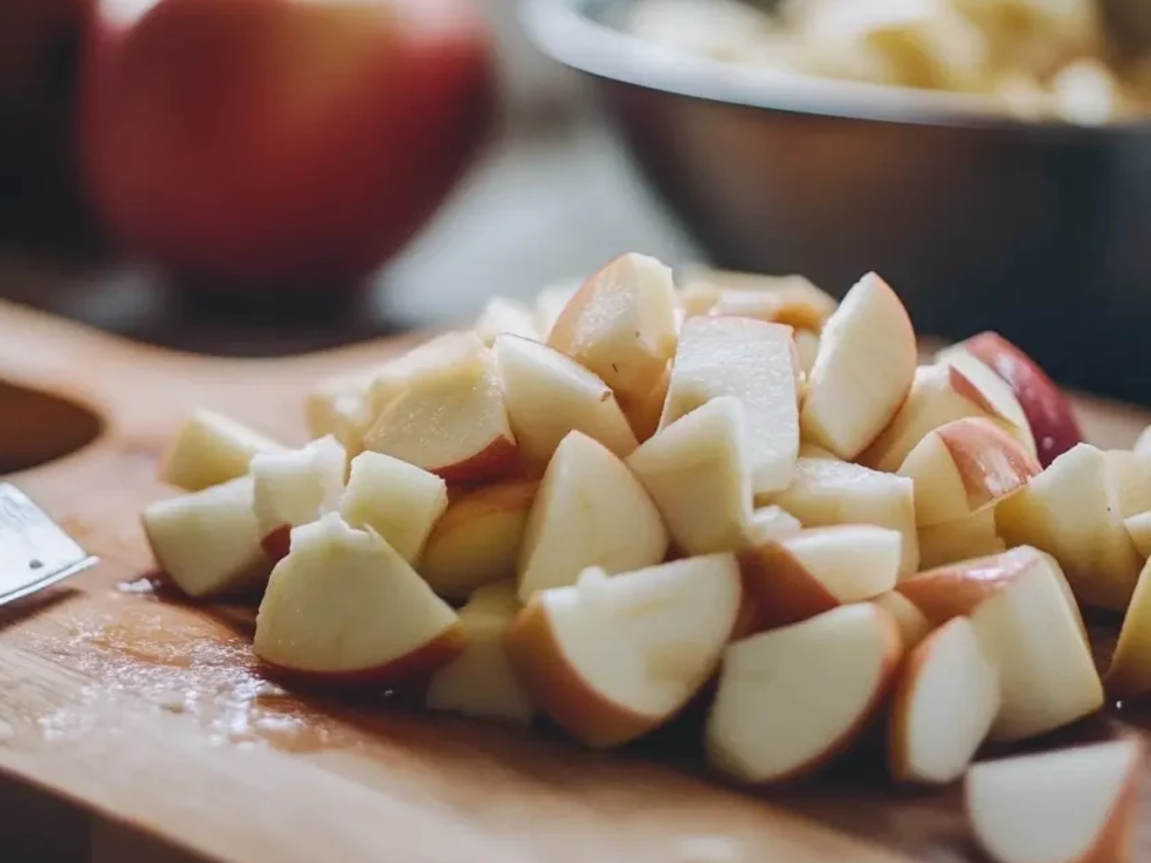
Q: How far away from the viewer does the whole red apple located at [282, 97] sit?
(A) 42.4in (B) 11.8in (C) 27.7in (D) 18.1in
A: (D) 18.1in
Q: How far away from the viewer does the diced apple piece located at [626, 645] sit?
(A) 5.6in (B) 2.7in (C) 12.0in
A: (C) 12.0in
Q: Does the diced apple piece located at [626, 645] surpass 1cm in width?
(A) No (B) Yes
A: (B) Yes
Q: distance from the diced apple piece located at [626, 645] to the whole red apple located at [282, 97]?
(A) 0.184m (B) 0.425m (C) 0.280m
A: (A) 0.184m
